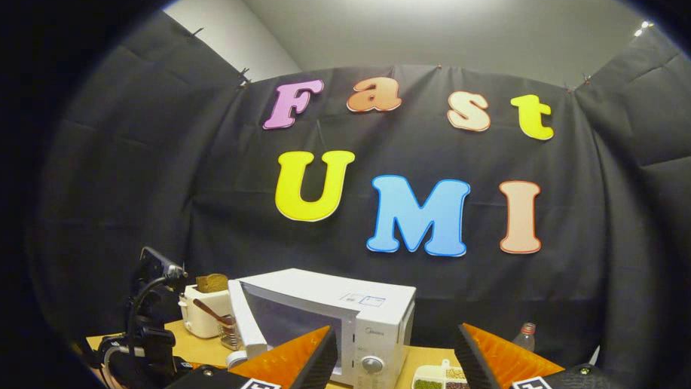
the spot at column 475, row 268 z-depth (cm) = 67
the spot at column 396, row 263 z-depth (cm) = 77
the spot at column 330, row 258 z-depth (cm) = 86
